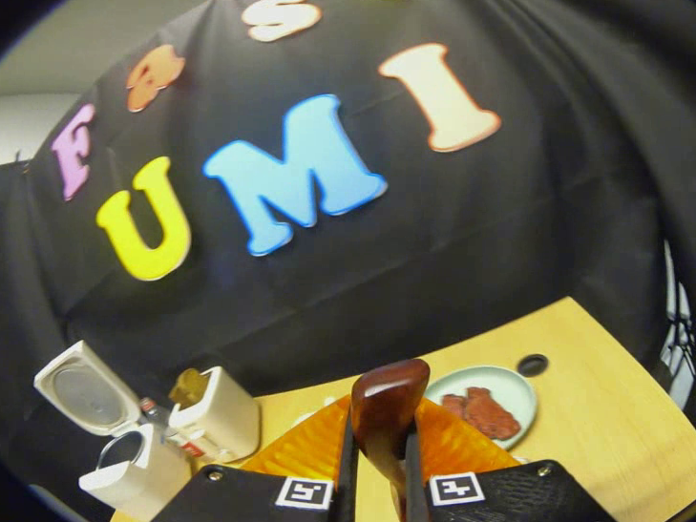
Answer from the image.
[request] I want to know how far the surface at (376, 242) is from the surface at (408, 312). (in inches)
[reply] My estimate is 7.7in.
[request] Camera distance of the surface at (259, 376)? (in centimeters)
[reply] The surface at (259, 376) sits about 79.5cm away.
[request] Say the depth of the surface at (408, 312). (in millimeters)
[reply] Somewhere near 690mm.
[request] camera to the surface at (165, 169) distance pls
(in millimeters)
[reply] Its depth is about 679mm.
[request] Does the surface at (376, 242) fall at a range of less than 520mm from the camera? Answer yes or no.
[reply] No
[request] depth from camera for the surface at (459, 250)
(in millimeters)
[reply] The depth is 637mm.
